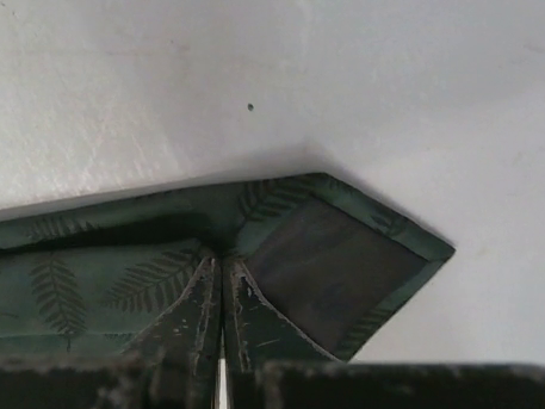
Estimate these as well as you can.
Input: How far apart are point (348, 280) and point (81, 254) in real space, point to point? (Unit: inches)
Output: 3.4 inches
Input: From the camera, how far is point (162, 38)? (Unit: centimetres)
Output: 12.9 centimetres
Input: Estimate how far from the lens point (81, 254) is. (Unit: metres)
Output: 0.157 metres
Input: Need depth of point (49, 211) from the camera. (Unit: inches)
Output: 6.1 inches
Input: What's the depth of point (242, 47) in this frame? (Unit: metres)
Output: 0.132 metres
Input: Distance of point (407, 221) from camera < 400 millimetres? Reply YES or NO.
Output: YES
